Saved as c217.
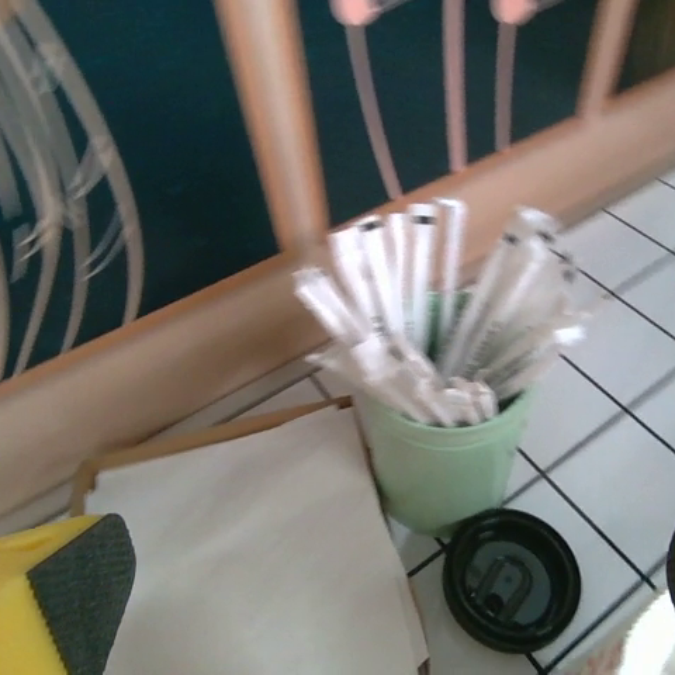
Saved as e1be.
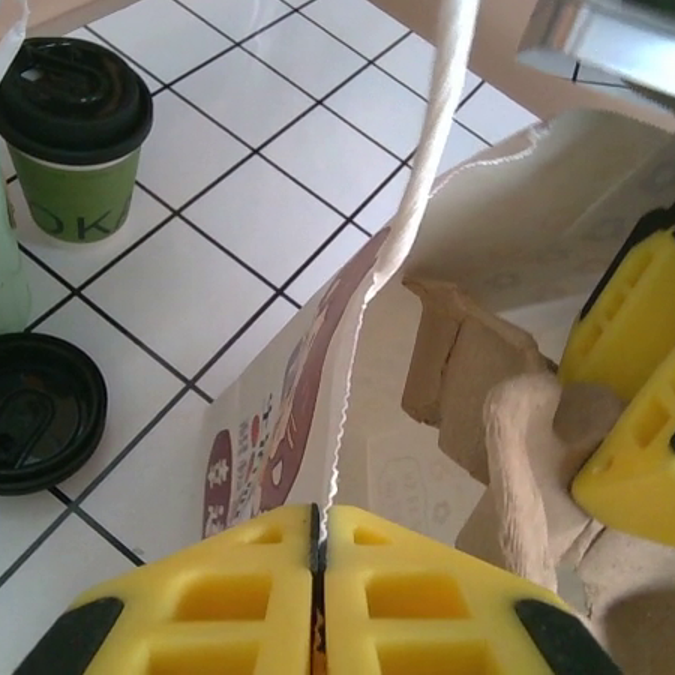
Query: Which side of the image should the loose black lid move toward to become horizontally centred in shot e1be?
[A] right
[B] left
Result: A
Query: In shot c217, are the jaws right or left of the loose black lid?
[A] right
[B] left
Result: B
